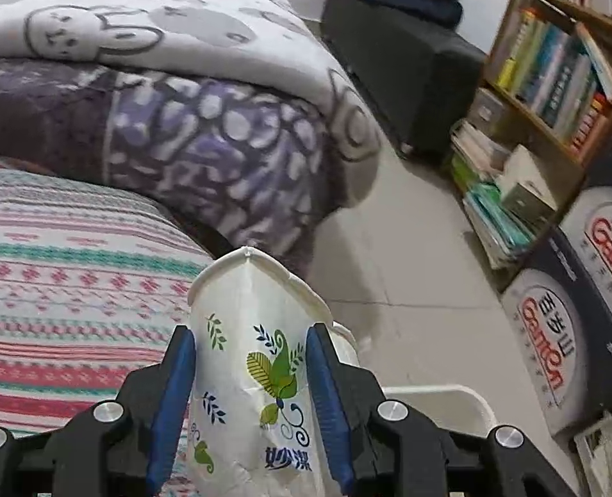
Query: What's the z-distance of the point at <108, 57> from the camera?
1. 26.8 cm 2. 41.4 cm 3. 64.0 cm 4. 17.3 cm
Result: 2
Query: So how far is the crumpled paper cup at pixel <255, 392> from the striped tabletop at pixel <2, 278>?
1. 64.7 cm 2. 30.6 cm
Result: 2
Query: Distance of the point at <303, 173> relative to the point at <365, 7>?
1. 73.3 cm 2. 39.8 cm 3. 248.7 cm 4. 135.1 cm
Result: 4
